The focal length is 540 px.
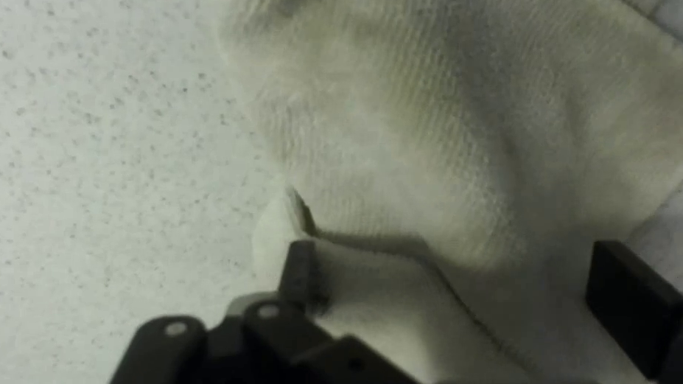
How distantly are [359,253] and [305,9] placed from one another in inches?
2.89

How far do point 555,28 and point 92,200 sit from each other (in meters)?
0.17

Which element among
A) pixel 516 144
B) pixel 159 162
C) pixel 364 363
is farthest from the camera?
pixel 159 162

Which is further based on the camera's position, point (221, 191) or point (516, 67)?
point (221, 191)

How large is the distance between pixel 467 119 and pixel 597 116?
1.74 inches

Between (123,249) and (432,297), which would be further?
(123,249)

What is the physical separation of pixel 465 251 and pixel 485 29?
63mm

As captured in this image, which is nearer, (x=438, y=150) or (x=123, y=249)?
(x=438, y=150)

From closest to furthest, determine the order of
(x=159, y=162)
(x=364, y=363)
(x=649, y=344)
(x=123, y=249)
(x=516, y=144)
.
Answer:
(x=364, y=363), (x=649, y=344), (x=516, y=144), (x=159, y=162), (x=123, y=249)

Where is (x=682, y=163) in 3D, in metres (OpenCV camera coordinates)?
(0.107, -0.009, 0.168)

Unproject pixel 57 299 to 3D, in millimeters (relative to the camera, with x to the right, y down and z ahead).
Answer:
(-130, 49, 249)

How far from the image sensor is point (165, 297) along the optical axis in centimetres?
24.0

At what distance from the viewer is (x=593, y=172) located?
16.7 cm

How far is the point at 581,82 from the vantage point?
153mm

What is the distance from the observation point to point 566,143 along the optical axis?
0.16 meters

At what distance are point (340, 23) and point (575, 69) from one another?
0.223ft

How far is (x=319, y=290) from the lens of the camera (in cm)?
16.2

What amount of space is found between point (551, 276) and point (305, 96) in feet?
0.32

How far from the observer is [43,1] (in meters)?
0.17

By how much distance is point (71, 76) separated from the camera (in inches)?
7.13

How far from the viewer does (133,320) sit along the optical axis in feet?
0.83

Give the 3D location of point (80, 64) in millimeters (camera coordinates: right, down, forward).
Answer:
(-85, -42, 178)

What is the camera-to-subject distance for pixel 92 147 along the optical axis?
197 millimetres
